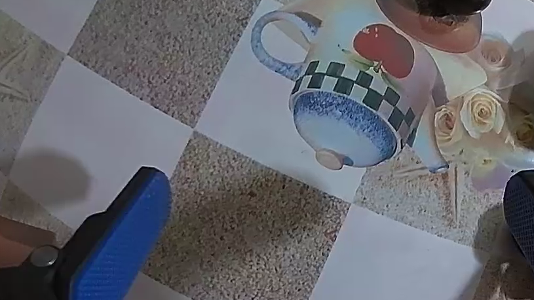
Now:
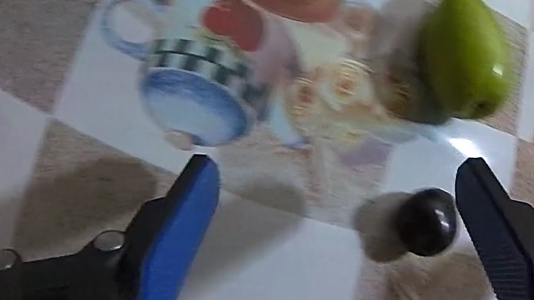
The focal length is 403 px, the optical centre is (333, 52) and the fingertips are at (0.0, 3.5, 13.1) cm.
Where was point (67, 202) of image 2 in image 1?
[206, 213]
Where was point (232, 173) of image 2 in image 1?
[377, 193]
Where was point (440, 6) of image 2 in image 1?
out of view
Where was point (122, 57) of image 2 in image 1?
[273, 76]
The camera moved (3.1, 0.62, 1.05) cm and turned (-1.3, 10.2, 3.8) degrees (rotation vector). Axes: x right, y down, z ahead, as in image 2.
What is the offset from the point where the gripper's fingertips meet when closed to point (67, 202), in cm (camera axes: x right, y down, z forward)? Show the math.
In image 1: (206, 213)
Lens distortion: too large to triangulate
Depth ~ 11.7 cm
Right of the camera ~ -9.8 cm
Down from the camera ~ 5.5 cm
Offset = (right, down, depth) - fingertips = (-9.8, 5.5, 11.7) - (0.0, 3.5, 13.1) = (-9.8, 2.0, -1.4) cm
If I closed now, would that point be between the fingertips? no
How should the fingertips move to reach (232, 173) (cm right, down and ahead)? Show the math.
In image 1: (377, 193)
Lens distortion: too large to triangulate
Depth ~ 14.1 cm
Right of the camera ~ -3.8 cm
Down from the camera ~ 4.5 cm
Offset = (right, down, depth) - fingertips = (-3.8, 4.5, 14.1) - (0.0, 3.5, 13.1) = (-3.8, 1.0, 1.0) cm
If I closed now, would that point be between the fingertips? maybe
